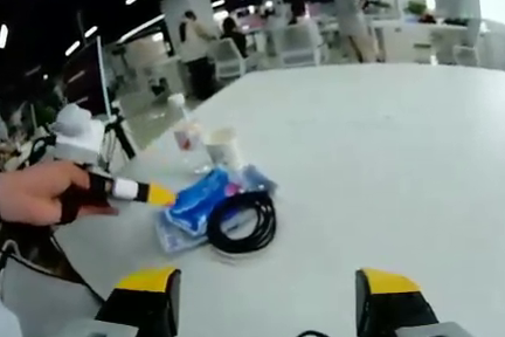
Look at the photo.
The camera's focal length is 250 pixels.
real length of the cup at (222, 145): 0.084 m
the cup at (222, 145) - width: 0.058 m
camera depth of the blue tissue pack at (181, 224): 0.368 m
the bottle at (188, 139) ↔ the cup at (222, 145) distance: 0.085 m
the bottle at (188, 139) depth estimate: 0.489 m
